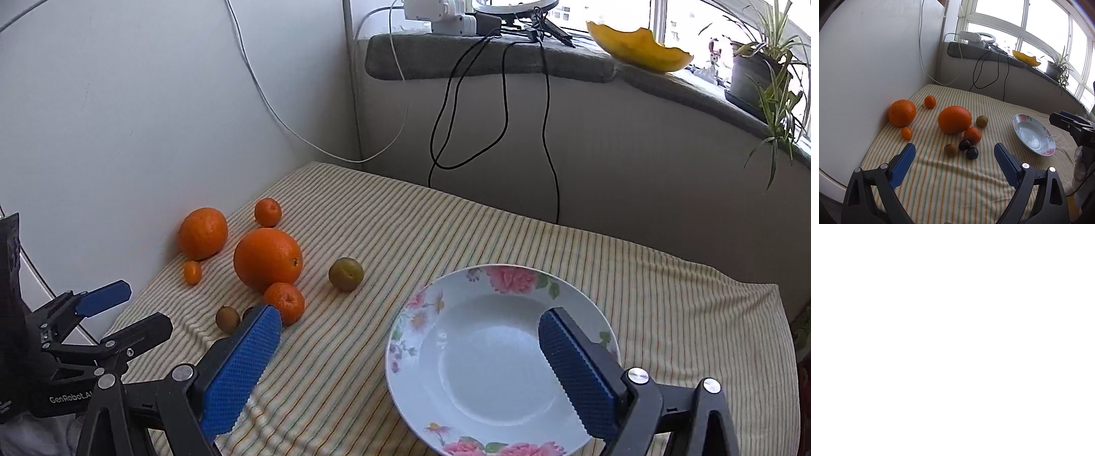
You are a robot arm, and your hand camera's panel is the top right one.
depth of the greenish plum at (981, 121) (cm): 27.2
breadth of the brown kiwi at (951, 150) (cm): 2.8
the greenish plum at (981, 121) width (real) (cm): 3.3
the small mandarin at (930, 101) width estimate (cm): 3.6
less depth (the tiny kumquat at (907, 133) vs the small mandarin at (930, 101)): tiny kumquat
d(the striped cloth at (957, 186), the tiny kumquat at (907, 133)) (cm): 14.3
